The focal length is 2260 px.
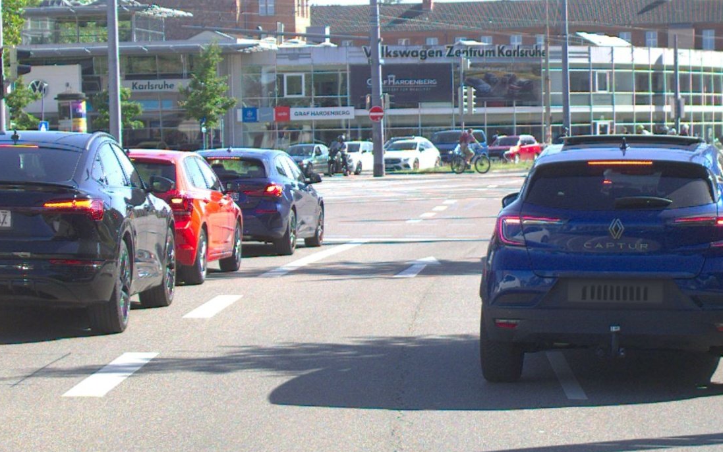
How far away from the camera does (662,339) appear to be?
13644 mm

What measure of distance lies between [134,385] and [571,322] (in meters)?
2.81

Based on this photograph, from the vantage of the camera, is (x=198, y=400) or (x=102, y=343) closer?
(x=198, y=400)

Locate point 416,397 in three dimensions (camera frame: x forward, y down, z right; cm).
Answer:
(1395, 105, 34)

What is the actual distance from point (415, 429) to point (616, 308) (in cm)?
198

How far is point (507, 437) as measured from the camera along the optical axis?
12.1 meters

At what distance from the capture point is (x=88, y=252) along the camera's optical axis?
1725cm

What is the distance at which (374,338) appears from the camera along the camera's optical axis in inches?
709

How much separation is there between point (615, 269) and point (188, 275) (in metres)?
7.92

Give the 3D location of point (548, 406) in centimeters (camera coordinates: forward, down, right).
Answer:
(1341, 106, 111)

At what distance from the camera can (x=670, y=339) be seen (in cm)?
1363

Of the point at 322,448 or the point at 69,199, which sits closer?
the point at 322,448

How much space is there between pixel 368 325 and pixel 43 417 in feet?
21.5

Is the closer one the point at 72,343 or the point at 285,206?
the point at 72,343

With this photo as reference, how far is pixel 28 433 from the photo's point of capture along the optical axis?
39.4ft

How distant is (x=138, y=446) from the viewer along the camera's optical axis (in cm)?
1154

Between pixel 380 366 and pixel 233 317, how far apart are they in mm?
3933

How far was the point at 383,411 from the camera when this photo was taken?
13.2 m

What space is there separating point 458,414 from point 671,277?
1618mm

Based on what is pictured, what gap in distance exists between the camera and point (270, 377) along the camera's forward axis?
14.9 metres

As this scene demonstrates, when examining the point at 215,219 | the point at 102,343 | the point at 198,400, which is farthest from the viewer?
the point at 215,219

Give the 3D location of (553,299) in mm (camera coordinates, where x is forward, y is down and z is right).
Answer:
(13841, 447, 1179)

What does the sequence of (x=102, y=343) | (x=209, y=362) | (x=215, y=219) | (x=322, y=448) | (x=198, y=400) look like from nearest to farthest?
(x=322, y=448) < (x=198, y=400) < (x=209, y=362) < (x=102, y=343) < (x=215, y=219)
